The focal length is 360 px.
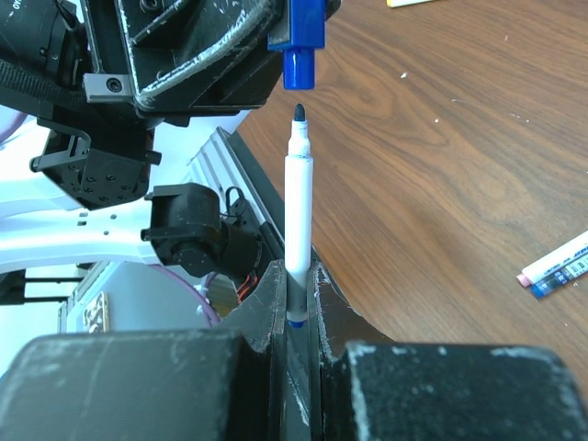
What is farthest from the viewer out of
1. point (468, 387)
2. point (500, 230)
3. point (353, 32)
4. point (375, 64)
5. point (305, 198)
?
point (353, 32)

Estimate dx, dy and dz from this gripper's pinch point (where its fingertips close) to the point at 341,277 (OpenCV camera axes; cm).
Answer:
(4.4, 3.8, 24.0)

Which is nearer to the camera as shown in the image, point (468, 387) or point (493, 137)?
point (468, 387)

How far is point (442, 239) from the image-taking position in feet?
1.09

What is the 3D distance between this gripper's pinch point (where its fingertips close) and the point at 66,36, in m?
0.18

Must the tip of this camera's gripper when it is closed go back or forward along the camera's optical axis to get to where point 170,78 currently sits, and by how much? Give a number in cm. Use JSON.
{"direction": "back", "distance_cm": 2.4}

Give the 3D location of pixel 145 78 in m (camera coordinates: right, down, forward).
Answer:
(-0.060, -0.057, 0.138)

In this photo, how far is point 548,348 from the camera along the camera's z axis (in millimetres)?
256

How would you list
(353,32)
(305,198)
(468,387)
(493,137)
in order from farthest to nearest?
1. (353,32)
2. (493,137)
3. (305,198)
4. (468,387)

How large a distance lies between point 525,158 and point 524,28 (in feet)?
0.47

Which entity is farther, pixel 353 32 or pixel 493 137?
pixel 353 32

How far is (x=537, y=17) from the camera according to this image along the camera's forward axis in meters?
0.35

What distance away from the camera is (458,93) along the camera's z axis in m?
0.37

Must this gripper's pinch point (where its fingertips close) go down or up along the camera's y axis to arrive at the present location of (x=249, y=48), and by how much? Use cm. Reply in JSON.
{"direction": "up", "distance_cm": 7.1}

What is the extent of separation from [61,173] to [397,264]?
0.29 m

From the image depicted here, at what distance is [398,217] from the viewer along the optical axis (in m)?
0.37

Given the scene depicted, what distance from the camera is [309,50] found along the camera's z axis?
0.314ft

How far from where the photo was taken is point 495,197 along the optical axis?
0.32m

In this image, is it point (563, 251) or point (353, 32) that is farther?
point (353, 32)

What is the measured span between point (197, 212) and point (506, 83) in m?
0.33

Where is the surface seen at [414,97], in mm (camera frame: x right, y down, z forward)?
(129, -146, 408)

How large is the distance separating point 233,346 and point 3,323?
2.42m

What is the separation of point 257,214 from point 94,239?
0.21 m

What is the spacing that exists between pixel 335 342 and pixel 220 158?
0.59 m

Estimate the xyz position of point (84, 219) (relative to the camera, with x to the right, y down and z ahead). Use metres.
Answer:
(-0.214, -0.007, 0.355)

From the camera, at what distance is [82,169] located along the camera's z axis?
0.836 feet

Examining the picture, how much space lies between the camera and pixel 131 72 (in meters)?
0.14
